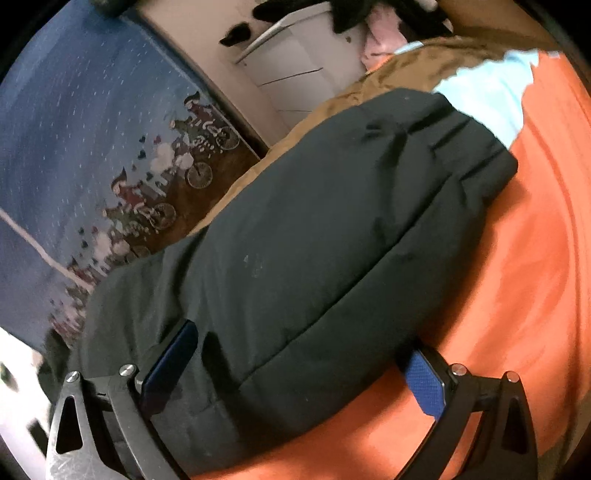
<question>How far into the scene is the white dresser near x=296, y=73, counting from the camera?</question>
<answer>Around 464 mm.</answer>
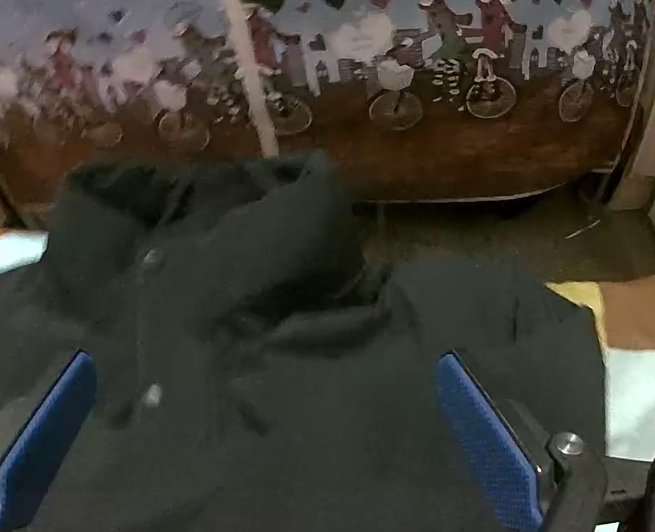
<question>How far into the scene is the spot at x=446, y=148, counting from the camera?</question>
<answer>Around 734 mm.</answer>
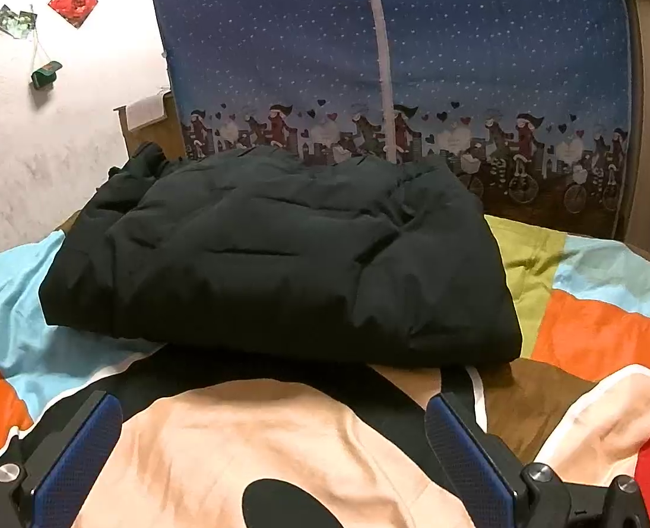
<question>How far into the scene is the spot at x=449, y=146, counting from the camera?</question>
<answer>Around 923 mm.</answer>
